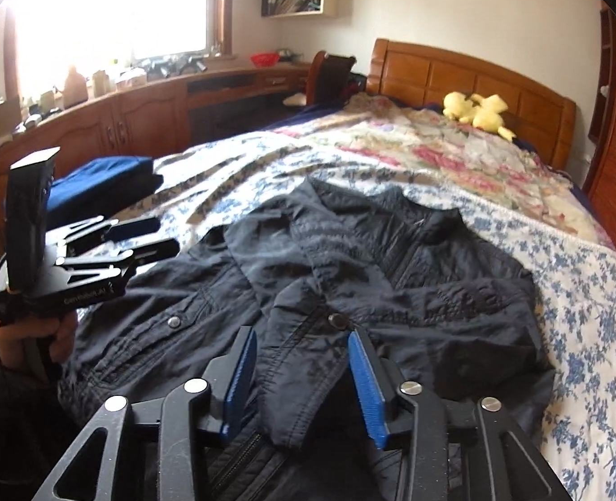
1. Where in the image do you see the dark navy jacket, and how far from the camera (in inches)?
(399, 271), 15.3 inches
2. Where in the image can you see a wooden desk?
(130, 109)
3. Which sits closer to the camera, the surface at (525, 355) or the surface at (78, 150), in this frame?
From the camera's viewpoint, the closer of the surface at (525, 355) and the surface at (78, 150) is the surface at (525, 355).
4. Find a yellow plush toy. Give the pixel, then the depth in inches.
(478, 111), 48.2 inches
